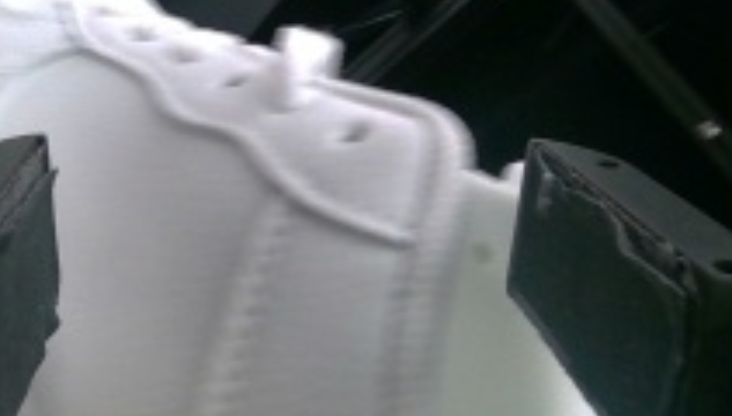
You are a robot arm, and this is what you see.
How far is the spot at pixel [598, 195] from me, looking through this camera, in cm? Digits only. 9.9
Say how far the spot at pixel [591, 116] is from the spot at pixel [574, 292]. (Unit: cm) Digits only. 133.9
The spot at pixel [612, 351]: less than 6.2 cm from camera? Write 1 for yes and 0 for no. 0
